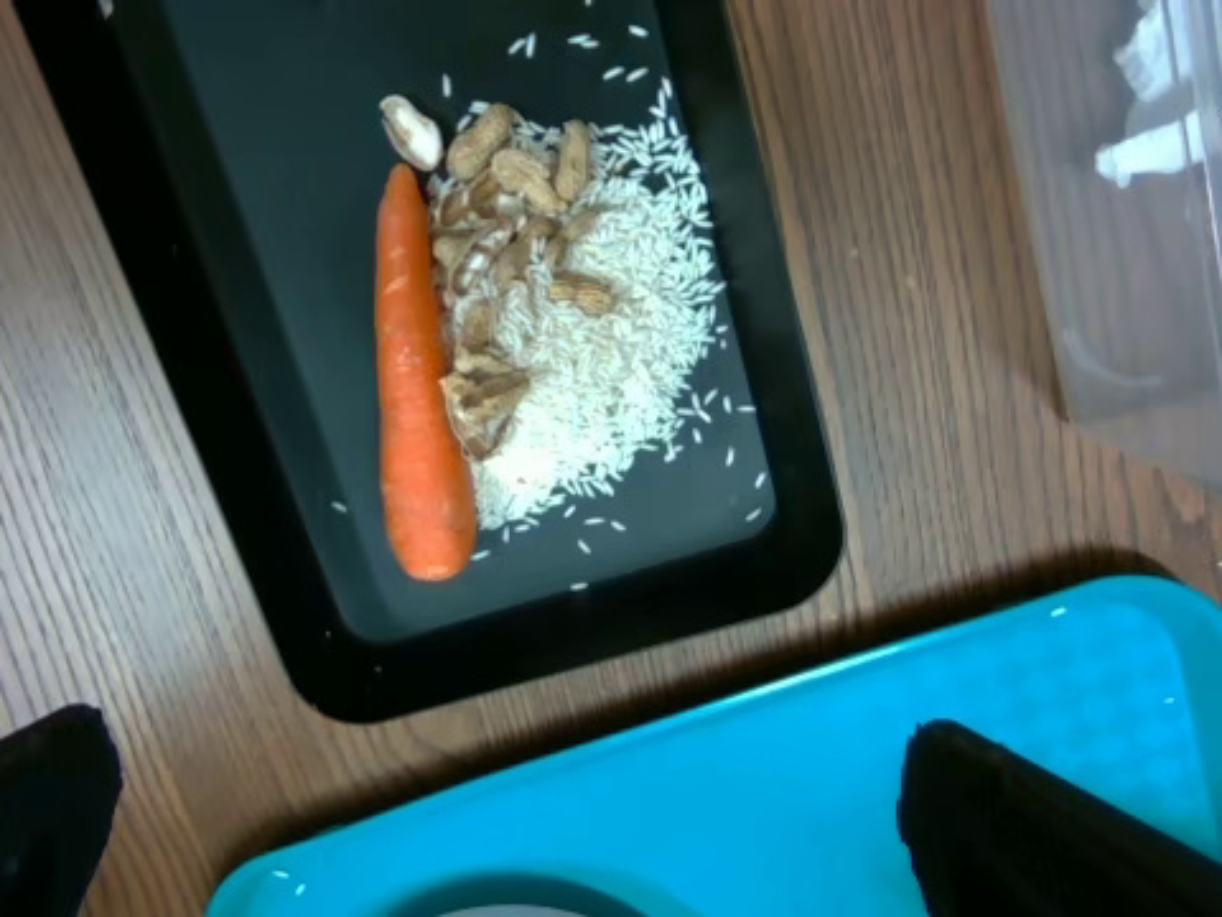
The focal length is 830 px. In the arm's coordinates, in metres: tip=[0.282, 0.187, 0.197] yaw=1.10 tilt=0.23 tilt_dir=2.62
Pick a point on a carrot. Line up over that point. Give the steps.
Carrot: pixel (426, 485)
Where the gripper would land: (505, 442)
Offset right in the picture ≈ -0.025 m
Offset up in the picture ≈ -0.014 m
Picture right, in the arm's axes = (cos(yaw), sin(yaw)) = (cos(1.10), sin(1.10)) = (0.454, 0.891)
Picture up, in the arm's axes = (-sin(yaw), cos(yaw)) = (-0.891, 0.454)
Move = offset right × picture right + offset up × picture up = -0.025 × (0.454, 0.891) + (-0.014) × (-0.891, 0.454) = (0.001, -0.029) m
New position = tip + move = (0.282, 0.187) + (0.001, -0.029) = (0.283, 0.158) m
Length of the move = √(0.001² + (-0.029)²) = 0.029 m
Lined up to begin with (within 0.02 m)? 0.029 ≥ 0.02, so no
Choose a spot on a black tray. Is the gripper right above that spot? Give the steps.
Black tray: pixel (217, 92)
Where the gripper would land: (505, 442)
Offset right in the picture ≈ -0.094 m
Offset up in the picture ≈ 0.110 m
Picture right, in the arm's axes = (cos(yaw), sin(yaw)) = (cos(1.10), sin(1.10)) = (0.454, 0.891)
Picture up, in the arm's axes = (-sin(yaw), cos(yaw)) = (-0.891, 0.454)
Move = offset right × picture right + offset up × picture up = -0.094 × (0.454, 0.891) + 0.110 × (-0.891, 0.454) = (-0.141, -0.034) m
New position = tip + move = (0.282, 0.187) + (-0.141, -0.034) = (0.141, 0.153) m
Length of the move = √((-0.141)² + (-0.034)²) = 0.145 m
Lined up (within 0.02 m)? 0.145 ≥ 0.02, so no
